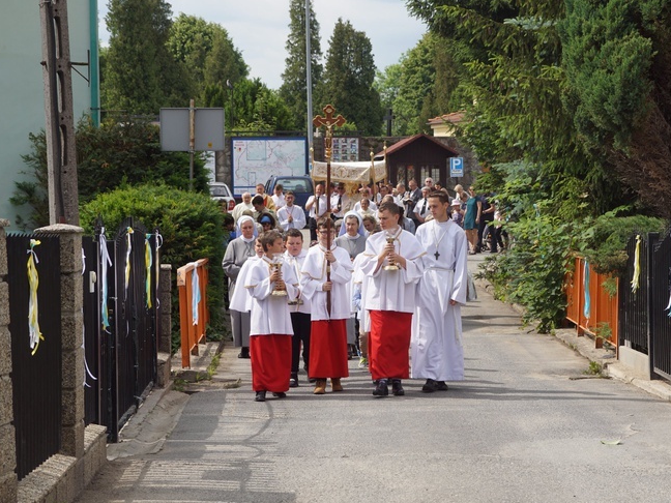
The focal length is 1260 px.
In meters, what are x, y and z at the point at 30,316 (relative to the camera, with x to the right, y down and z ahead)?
(-1.59, 0.34, 6.63)

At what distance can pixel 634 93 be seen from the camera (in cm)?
1469

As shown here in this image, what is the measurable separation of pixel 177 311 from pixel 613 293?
5.11 metres

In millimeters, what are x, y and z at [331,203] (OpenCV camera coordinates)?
(-73, -975, 25600)

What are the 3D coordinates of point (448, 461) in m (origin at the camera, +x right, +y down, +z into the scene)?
(0.76, 1.40, 8.40)

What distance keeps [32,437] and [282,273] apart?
6.08 m

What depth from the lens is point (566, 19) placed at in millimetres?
15586

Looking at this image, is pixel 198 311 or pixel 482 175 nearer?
pixel 198 311

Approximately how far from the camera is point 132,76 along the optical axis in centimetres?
7366

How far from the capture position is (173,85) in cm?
7669

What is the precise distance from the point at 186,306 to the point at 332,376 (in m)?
2.27

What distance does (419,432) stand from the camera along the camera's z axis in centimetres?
970

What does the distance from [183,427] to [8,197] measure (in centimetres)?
1560

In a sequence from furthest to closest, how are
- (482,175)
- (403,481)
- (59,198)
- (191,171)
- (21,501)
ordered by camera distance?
(482,175) > (191,171) > (59,198) > (403,481) > (21,501)

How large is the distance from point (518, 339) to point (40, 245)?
11.6 m

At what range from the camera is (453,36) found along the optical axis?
2522 cm

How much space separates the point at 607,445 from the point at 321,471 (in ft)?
7.21

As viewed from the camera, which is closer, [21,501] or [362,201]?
[21,501]

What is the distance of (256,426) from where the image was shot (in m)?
10.4

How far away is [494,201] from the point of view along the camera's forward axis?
70.4 feet

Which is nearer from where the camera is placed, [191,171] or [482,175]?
[191,171]

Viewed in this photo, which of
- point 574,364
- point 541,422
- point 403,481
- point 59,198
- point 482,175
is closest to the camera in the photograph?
point 403,481

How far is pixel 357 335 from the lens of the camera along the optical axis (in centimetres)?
1646
